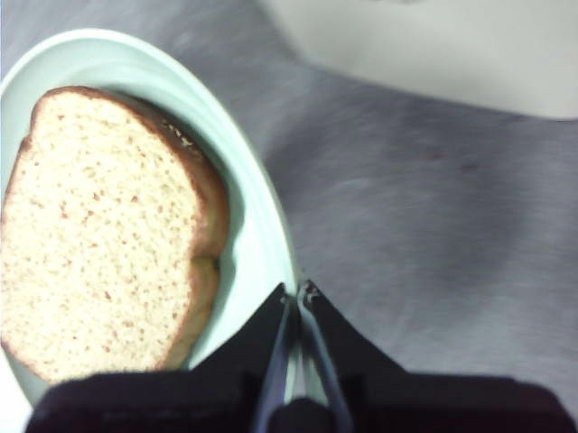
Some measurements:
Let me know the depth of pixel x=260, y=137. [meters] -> Roughly 0.354 meters.
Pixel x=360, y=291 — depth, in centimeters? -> Approximately 28.9 centimeters.
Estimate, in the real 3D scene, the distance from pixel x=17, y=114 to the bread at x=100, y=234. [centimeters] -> It comes to 6.5 centimeters.
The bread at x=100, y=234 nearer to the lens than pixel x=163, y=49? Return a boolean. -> true
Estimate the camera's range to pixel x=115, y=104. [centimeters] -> It's 15.4 centimeters away.
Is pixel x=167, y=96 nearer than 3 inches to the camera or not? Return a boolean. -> false
